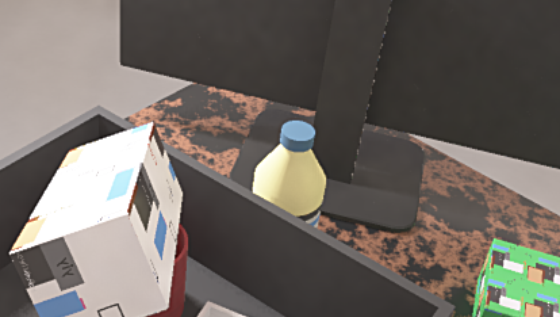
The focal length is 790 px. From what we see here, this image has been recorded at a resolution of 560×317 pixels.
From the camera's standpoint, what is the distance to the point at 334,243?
68.3cm

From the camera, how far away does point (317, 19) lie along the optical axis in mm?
830

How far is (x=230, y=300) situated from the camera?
77.4cm

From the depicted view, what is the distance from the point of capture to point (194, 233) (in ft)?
2.584

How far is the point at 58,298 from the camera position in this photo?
52.4 cm

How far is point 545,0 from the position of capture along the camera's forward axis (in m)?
0.757

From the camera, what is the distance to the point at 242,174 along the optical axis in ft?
2.988
